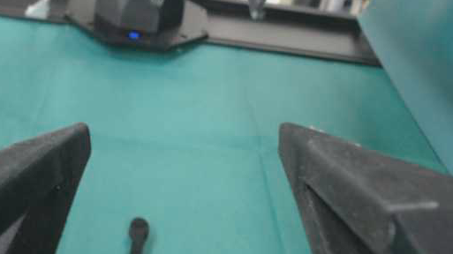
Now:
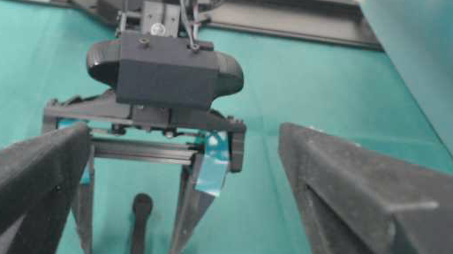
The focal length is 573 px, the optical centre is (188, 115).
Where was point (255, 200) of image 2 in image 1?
[253, 223]
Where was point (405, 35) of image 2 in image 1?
[403, 51]
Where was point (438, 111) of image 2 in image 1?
[436, 128]
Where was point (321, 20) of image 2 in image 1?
[319, 34]
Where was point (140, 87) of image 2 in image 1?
moved
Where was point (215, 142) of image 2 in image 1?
moved
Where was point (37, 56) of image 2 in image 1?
[34, 75]
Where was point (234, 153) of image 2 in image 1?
moved
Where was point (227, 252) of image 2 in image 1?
out of view
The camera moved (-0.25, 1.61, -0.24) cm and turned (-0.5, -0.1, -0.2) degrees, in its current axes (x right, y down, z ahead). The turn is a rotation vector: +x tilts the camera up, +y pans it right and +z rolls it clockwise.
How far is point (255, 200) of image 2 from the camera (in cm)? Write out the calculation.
Same point in image 1: (253, 223)
Lens distortion: small
Corrected for the turn = (253, 223) rotated by (0.5, 0.1, 0.2) degrees = (254, 218)
Disparity in y = 218 - 200 = 18 px
Pixels from centre = 218 - 115 = 103 px
Depth = (focal length · move down - pixels from centre · move ahead) / disparity = (573 · 1.61 - 103 · (-0.24)) / 18 = (922.53 - (-24.72)) / 18 = 947.25 / 18 = 52.6 cm
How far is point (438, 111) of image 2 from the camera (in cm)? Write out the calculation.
Same point in image 1: (436, 128)
Lens distortion: small
Corrected for the turn = (436, 128) rotated by (0.5, 0.1, 0.2) degrees = (437, 124)
Disparity in y = 124 - 111 = 13 px
Pixels from centre = 124 - 115 = 9 px
Depth = (focal length · move down - pixels from centre · move ahead) / disparity = (573 · 1.61 - 9 · (-0.24)) / 13 = (922.53 - (-2.16)) / 13 = 924.69 / 13 = 71.1 cm
